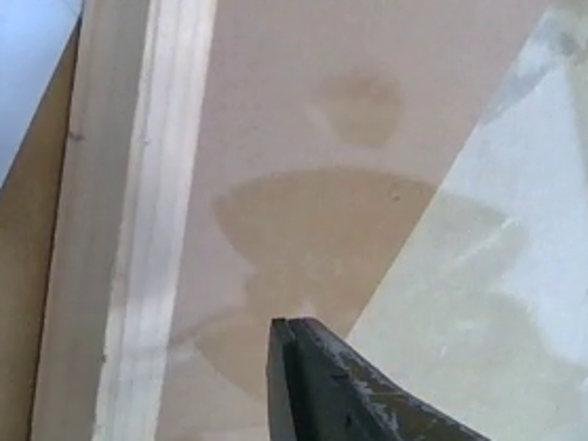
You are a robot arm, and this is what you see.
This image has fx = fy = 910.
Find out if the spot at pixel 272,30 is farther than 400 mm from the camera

nope

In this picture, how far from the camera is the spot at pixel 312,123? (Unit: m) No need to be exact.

0.21 m

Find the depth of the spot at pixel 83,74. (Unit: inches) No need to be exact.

6 in

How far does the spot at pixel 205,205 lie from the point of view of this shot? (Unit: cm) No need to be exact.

19 cm

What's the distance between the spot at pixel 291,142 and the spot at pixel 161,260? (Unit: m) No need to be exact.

0.05 m

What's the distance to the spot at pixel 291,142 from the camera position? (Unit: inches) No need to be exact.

8 in

